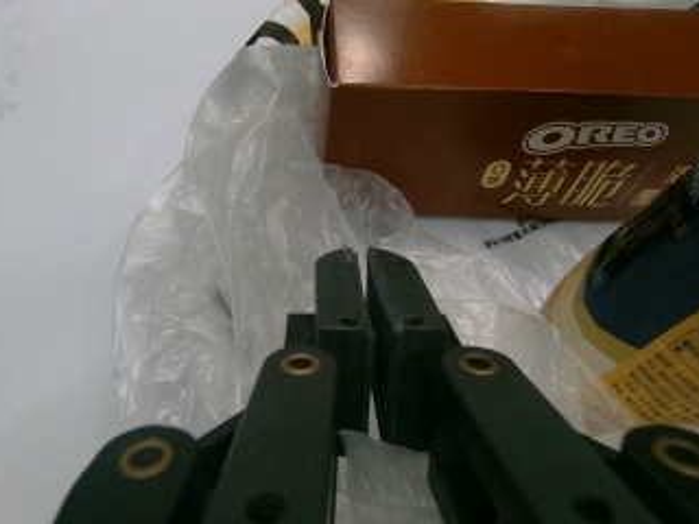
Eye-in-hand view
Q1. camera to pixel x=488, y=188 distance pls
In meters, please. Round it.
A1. 0.16 meters

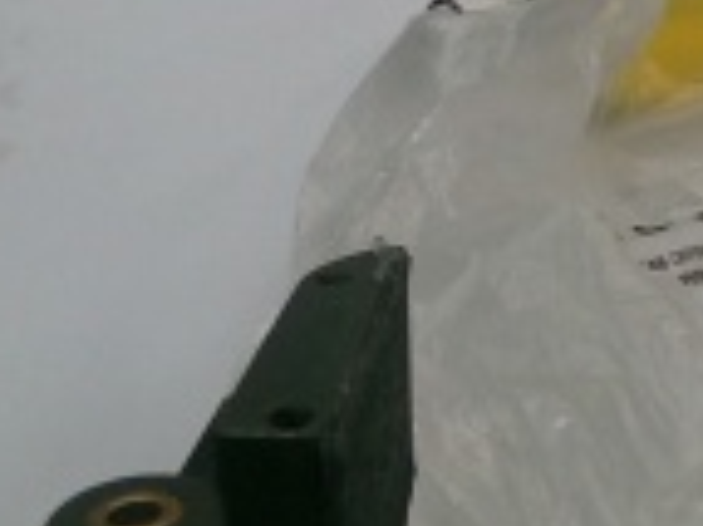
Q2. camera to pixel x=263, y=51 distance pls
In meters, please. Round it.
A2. 0.29 meters

